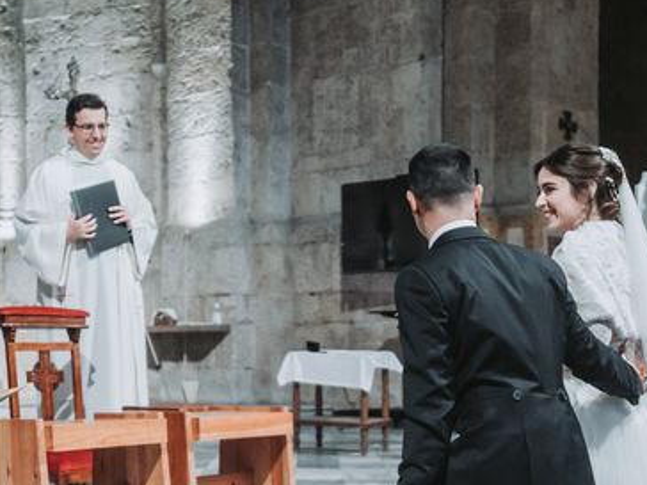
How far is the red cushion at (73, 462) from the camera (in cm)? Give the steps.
Endpoints: (47, 462), (92, 460)
Real size ~ 18.4 cm
Size in pixels = sqrt((92 - 47)**2 + (462 - 460)**2) = 45 px
Focal length ~ 1100 px
Depth = focal length * real size / size in pixels = 1100 * 18.4 / 45 = 449.8 cm
